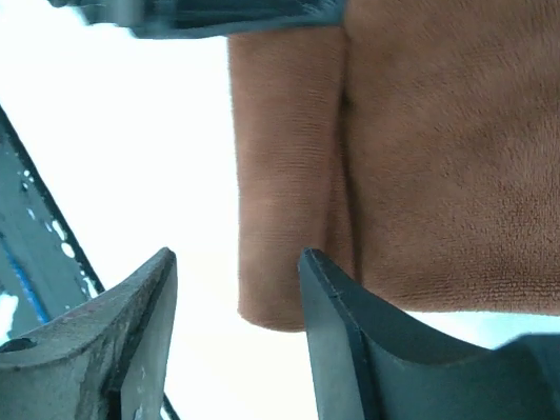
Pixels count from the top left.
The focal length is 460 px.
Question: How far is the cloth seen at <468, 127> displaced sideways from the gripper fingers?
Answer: right by 79 millimeters

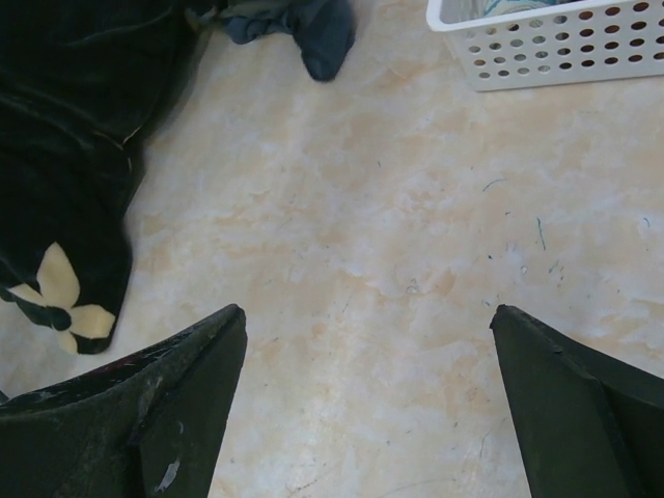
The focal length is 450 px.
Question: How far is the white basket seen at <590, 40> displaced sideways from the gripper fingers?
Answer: right by 141 millimeters

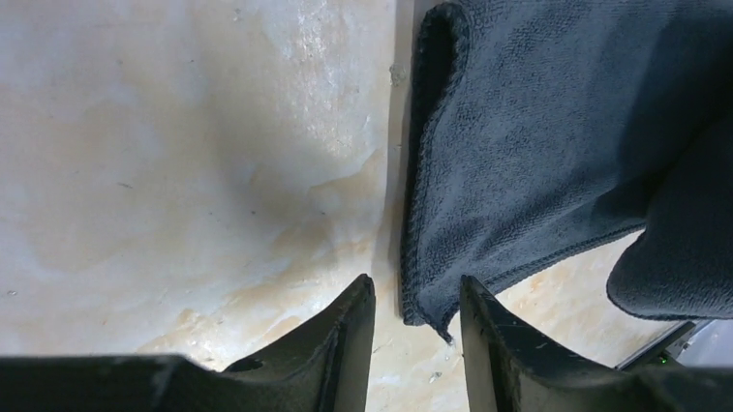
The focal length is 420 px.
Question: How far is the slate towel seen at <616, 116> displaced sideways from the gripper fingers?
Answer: right by 97 millimeters

